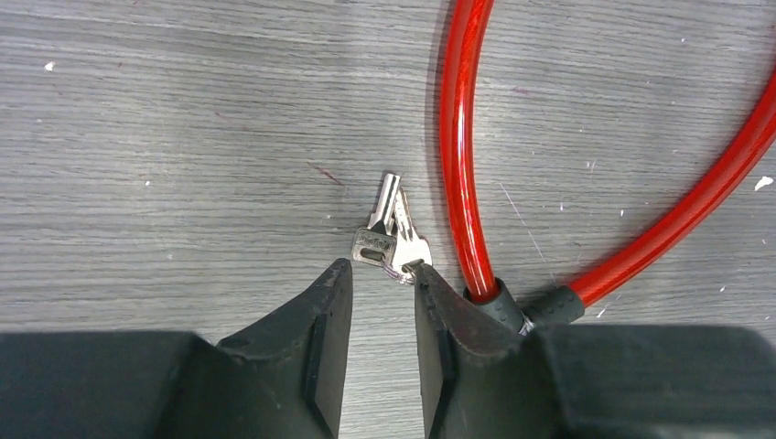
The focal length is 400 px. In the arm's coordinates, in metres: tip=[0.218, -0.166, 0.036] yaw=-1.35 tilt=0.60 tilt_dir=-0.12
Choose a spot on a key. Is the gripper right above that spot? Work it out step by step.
Key: pixel (372, 251)
Going straight down, the gripper lands at: (370, 248)
Gap right in the picture ≈ 0.001 m
Gap up in the picture ≈ -0.001 m
Picture right, in the arm's axes = (cos(yaw), sin(yaw)) = (cos(-1.35), sin(-1.35)) = (0.219, -0.976)
Picture up, in the arm's axes = (-sin(yaw), cos(yaw)) = (0.976, 0.219)
Move = gap right × picture right + gap up × picture up = 0.001 × (0.219, -0.976) + (-0.001) × (0.976, 0.219) = (-0.001, -0.001) m
Goal = tip + move = (0.218, -0.166) + (-0.001, -0.001) = (0.217, -0.167) m
Length of the move = √((-0.001)² + (-0.001)²) = 0.001 m
Lined up (within 0.02 m)? 0.001 < 0.02, so yes
